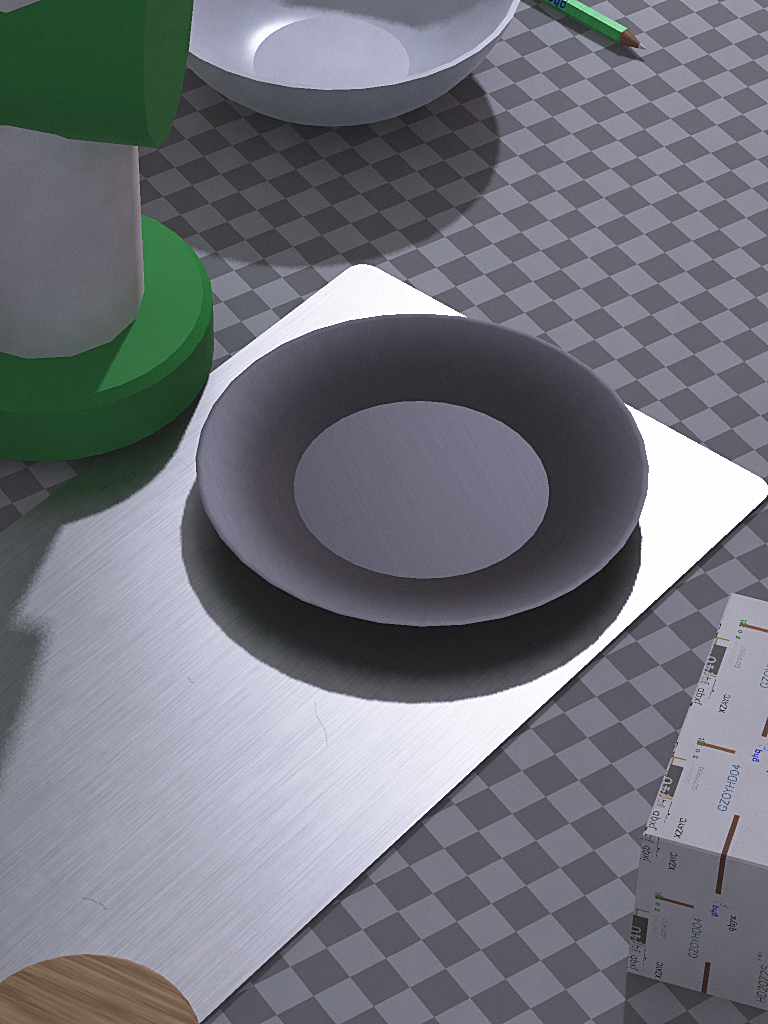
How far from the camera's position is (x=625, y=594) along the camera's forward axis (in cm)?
128.6

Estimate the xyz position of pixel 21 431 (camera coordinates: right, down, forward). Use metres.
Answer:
(-0.150, -0.033, 1.318)

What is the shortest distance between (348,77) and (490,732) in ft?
1.38

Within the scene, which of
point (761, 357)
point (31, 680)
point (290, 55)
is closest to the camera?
point (31, 680)

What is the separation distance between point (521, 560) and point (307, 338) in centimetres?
15.0

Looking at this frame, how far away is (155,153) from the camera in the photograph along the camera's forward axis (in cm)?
148.9

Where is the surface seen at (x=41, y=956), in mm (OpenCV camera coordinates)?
(-123, 160, 1150)

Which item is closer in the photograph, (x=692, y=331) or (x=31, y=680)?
(x=31, y=680)

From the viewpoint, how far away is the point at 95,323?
132.5 cm

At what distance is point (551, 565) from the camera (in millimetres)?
1279

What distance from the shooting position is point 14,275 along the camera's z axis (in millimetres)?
1298

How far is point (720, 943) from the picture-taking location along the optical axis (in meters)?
1.12

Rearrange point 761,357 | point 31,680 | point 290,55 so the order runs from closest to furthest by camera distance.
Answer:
point 31,680 < point 761,357 < point 290,55

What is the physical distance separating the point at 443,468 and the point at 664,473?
93 mm

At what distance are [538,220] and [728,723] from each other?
15.26 inches

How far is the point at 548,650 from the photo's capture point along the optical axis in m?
1.26

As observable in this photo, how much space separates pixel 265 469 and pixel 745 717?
0.27 metres

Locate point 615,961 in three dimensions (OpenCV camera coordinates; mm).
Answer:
(84, 163, 1157)

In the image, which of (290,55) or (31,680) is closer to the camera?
(31,680)

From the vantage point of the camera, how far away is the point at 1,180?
1.26 meters

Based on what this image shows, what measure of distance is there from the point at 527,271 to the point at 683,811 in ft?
1.28

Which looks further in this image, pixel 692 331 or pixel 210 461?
pixel 692 331

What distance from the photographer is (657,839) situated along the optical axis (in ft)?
3.60
